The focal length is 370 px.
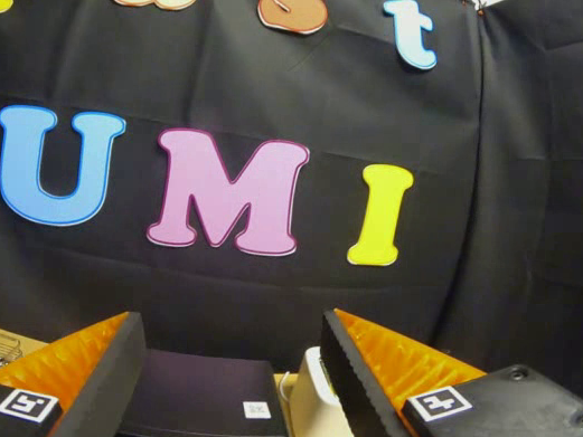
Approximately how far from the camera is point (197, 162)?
0.784 metres

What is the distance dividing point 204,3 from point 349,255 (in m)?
0.810

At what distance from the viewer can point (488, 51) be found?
1004 mm

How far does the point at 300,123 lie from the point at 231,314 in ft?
1.793

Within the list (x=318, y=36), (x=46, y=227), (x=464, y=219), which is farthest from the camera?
(x=464, y=219)

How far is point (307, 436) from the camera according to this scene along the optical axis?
509mm

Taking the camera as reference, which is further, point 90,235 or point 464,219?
point 464,219

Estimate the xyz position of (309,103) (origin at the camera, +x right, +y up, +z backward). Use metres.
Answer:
(0.049, 0.316, -0.848)

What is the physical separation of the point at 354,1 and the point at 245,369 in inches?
41.48

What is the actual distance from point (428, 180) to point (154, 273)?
74.6 centimetres

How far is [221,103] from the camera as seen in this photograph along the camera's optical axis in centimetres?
78.6

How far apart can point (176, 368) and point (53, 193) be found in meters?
0.540

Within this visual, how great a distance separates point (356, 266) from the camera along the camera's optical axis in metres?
0.915

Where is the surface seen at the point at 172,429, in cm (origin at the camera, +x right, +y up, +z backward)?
(-11.2, -27.0, -31.9)

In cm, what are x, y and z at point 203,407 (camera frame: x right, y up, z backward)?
(-9.2, -26.4, -37.5)

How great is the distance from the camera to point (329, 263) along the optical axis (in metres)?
0.893

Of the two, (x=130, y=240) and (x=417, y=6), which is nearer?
(x=130, y=240)

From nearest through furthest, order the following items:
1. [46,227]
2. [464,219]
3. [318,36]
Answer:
[46,227] → [318,36] → [464,219]

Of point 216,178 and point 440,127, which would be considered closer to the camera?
point 216,178

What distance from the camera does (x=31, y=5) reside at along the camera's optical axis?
59.6cm

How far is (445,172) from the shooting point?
3.195 feet

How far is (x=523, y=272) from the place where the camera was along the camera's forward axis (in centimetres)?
90.2

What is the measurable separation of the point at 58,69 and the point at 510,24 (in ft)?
4.653
